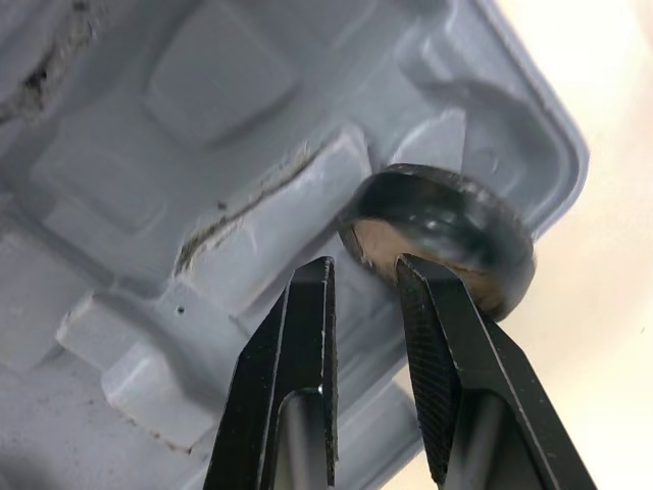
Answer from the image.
1. How far does the spot at (70, 121) lie from the point of view of this shot?
(A) 3.5 inches
(B) 22.3 inches
(C) 12.0 inches
(D) 6.5 inches
A
2. Kindly provide the distance between the spot at (98, 67) and the spot at (70, 121).
0.5 inches
3. Can you measure the spot at (126, 280) to the spot at (338, 110)?
(A) 4.4 inches
(B) 2.7 inches
B
4. How far apart are the spot at (499, 303) and the spot at (222, 28) in real space, point to point?
(A) 3.4 inches
(B) 2.3 inches
A
5. depth of the spot at (499, 303)
(A) 3.5 inches
(B) 1.0 inches
(C) 6.7 inches
(D) 1.9 inches
A
